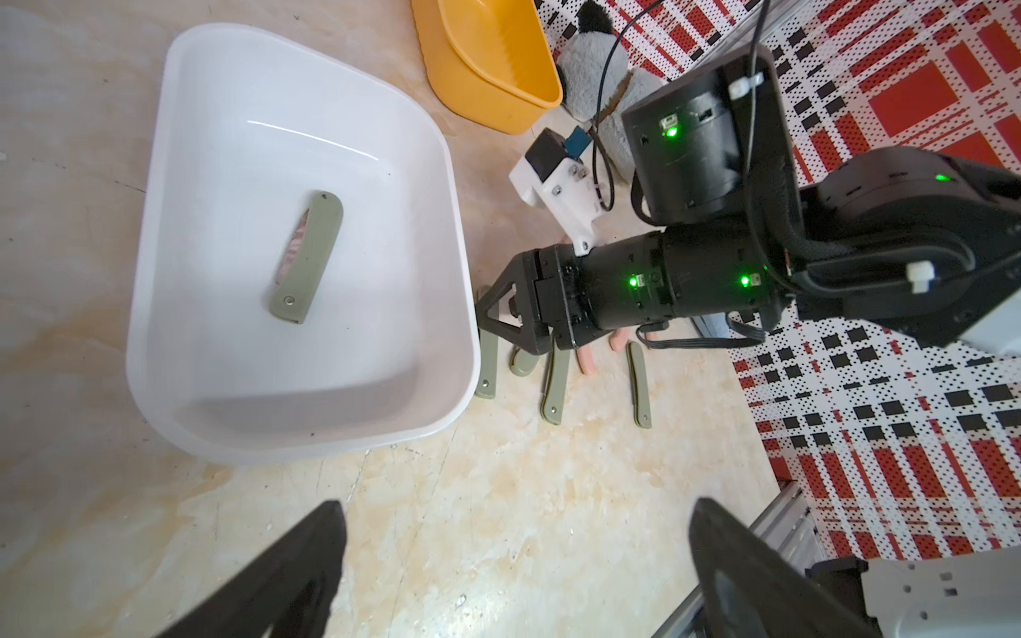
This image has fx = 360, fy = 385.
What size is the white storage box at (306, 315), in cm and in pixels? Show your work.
Physical size ≈ 24.6 cm
Edges: (290, 459), (337, 60)
Size in the image = √((337 − 290)² + (459 − 60)²) = 402 px
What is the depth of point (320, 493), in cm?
21.6
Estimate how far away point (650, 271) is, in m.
0.219
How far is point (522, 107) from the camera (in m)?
0.409
